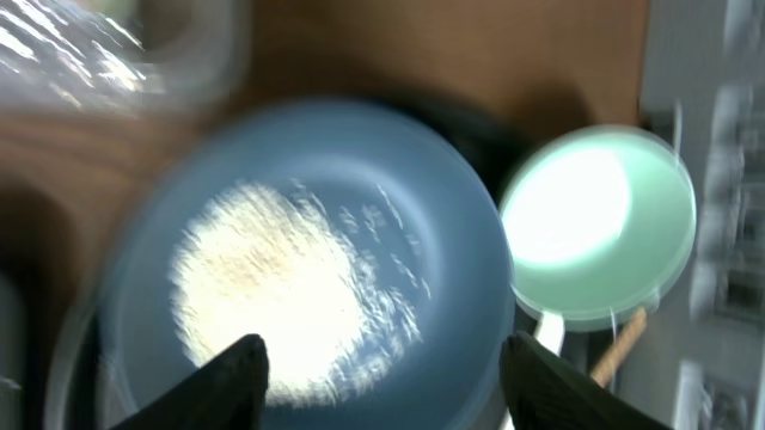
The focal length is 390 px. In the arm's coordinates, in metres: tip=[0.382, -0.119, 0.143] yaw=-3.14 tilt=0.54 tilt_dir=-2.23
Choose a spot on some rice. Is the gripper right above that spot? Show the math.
Rice: pixel (275, 280)
Spot straight below the gripper: (300, 265)
Error right in the image ≈ -0.014 m
Error up in the image ≈ -0.008 m
Image right, in the arm's axes = (cos(yaw), sin(yaw)) = (cos(-3.14), sin(-3.14)) = (-1.000, -0.002)
Image up, in the arm's axes = (-sin(yaw), cos(yaw)) = (0.002, -1.000)
Move = error right × image right + error up × image up = -0.014 × (-1.000, -0.002) + (-0.008) × (0.002, -1.000) = (0.014, 0.008) m
Goal = tip + move = (0.382, -0.119) + (0.014, 0.008) = (0.396, -0.111) m
Distance to move = √(0.014² + 0.008²) = 0.016 m
Lined up (within 0.02 m)? 0.016 < 0.02, so yes
